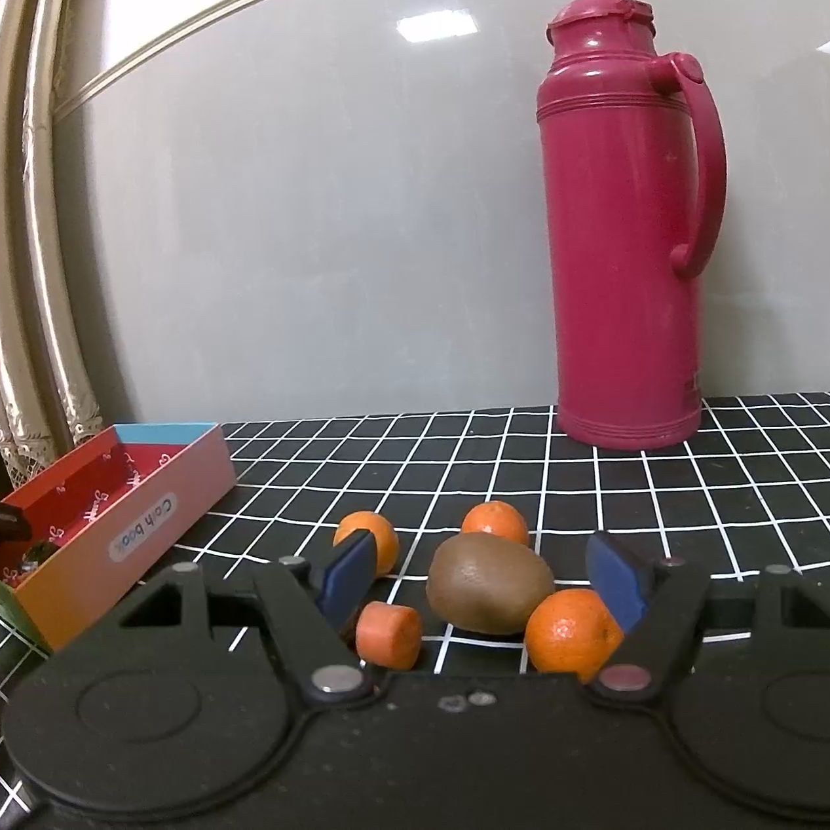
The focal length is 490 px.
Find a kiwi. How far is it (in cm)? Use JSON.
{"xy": [485, 585], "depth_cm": 21.0}
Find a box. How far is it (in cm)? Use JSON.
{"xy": [106, 535], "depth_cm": 24.3}
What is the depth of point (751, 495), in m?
0.30
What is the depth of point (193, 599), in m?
0.07
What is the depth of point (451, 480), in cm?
37.1
